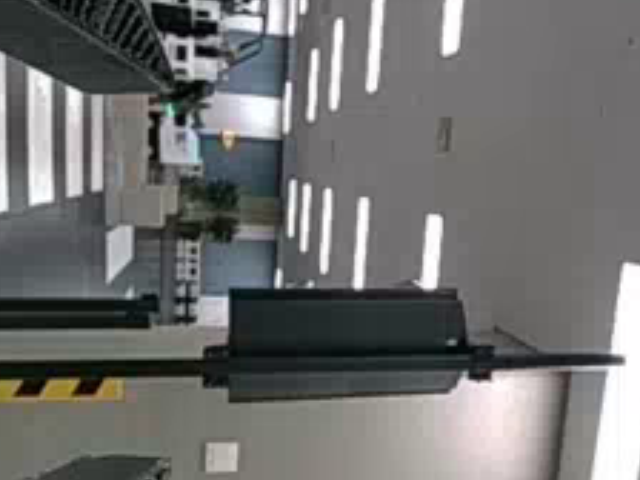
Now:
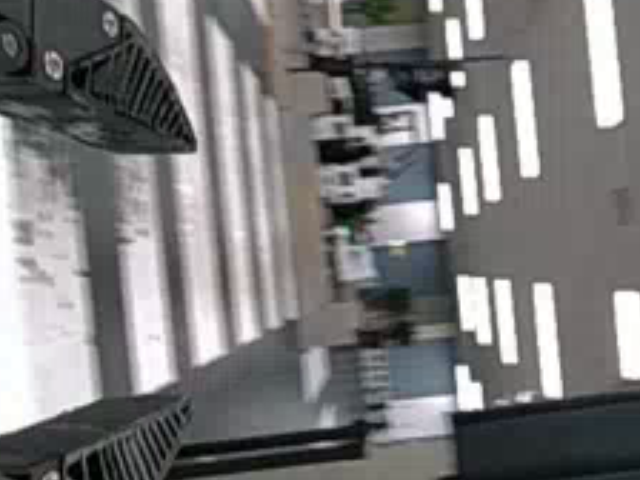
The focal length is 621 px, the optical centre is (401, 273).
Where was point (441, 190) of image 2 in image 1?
[287, 89]
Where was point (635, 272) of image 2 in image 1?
[446, 199]
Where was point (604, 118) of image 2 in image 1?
[445, 46]
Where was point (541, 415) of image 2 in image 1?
[315, 300]
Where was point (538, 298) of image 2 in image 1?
[360, 212]
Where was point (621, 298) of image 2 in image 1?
[431, 222]
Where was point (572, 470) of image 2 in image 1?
[335, 350]
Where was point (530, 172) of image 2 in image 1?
[370, 87]
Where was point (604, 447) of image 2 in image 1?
[367, 333]
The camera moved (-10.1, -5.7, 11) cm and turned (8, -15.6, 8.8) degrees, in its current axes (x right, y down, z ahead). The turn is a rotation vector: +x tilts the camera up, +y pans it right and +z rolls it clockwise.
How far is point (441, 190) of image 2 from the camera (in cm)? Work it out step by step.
Same point in image 1: (287, 89)
Lens distortion: small
With the camera's turn undone = (287, 89) rotated by (-8, 15.6, -8.8) degrees = (439, 188)
Shift in x = 439 - 441 = -2 px, too small to triangulate
Estimated depth ~ 1168.4 cm
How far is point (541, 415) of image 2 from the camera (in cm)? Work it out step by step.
Same point in image 1: (315, 300)
Lens distortion: small
With the camera's turn undone = (315, 300) rotated by (-8, 15.6, -8.8) degrees = (497, 388)
Shift in x = 497 - 541 = -44 px
Pixels from centre = 497 - 401 = 96 px
Depth = (focal length * move right - pixels from centre * move ahead) / shift = (621 * (-10.1) - 96 * 11) / (-44) = (-6272.1 - 1056) / (-44) = -7328.1 / (-44) = 166.5 cm
